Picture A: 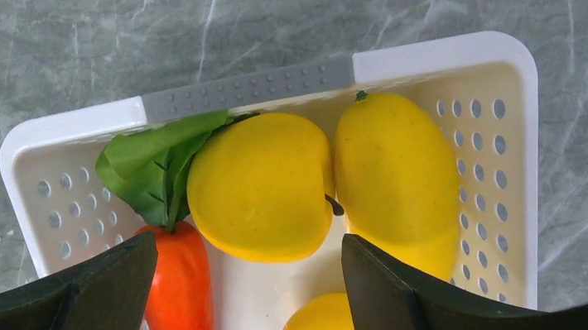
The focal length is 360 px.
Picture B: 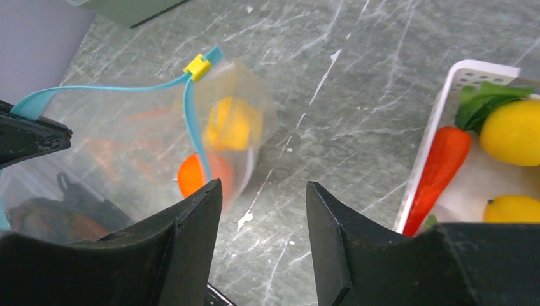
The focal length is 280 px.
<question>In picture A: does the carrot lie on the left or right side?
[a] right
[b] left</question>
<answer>[b] left</answer>
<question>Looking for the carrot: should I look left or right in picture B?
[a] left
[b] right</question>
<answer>[b] right</answer>
